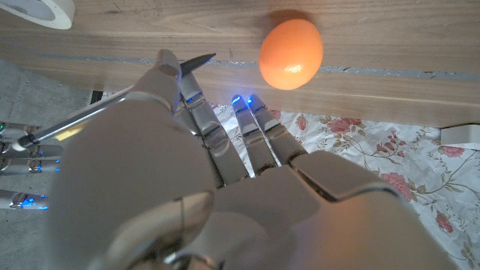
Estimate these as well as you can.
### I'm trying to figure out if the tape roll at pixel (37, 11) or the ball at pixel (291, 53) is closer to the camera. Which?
The ball sits closer.

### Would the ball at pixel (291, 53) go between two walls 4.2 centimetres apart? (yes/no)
No.

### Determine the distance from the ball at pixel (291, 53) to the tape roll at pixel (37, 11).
Looks like 36.4 centimetres.

